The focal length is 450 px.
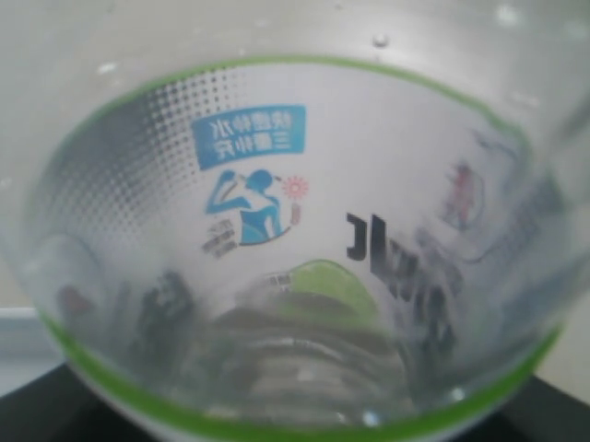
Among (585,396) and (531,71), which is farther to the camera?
(531,71)

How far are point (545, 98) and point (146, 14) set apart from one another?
1.215 feet

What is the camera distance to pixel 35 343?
7.10 inches

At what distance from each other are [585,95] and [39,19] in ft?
1.60

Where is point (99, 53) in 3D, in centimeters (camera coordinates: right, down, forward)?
(-16.5, -12.5, 39.0)

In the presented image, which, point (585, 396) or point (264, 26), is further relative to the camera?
point (264, 26)

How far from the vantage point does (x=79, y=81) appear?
0.35m

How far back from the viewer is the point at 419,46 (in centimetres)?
41.0

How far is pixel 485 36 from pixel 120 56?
1.080 feet

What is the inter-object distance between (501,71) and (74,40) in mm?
370

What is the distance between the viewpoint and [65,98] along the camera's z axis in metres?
0.33

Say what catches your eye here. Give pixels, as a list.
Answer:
- bottle (295, 249)

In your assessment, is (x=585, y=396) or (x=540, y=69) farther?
(x=540, y=69)

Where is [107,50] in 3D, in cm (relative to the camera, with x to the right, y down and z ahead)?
(-16.0, -13.0, 39.5)

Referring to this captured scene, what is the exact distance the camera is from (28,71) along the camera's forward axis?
366 mm

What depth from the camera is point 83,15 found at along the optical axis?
453 millimetres

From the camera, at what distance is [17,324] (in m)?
0.18

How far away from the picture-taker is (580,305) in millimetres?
205
